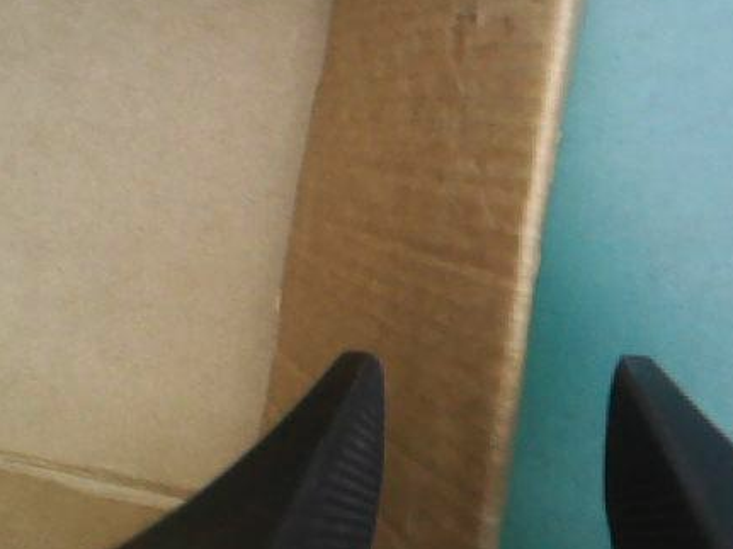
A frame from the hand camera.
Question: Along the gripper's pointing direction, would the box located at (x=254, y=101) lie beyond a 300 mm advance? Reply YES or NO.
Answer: NO

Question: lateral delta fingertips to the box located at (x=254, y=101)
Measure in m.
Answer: Looks like 0.067 m left.

